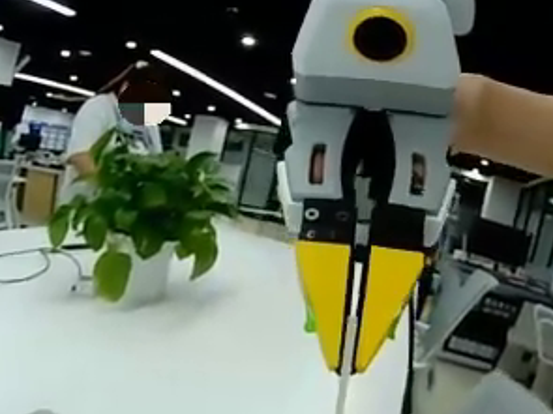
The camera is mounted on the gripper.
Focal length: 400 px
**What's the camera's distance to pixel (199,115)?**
The distance from the camera to pixel (199,115) is 220.3 in.

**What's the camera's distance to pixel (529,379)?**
The distance from the camera to pixel (529,379) is 95.9 in.

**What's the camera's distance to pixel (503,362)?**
The distance from the camera to pixel (503,362) is 100.2 in.

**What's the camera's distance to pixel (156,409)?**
The distance from the camera to pixel (156,409) is 14.9 in.

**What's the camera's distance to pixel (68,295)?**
The distance from the camera to pixel (68,295) is 25.3 in.

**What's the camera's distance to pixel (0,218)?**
The distance from the camera to pixel (0,218) is 94.3 in.

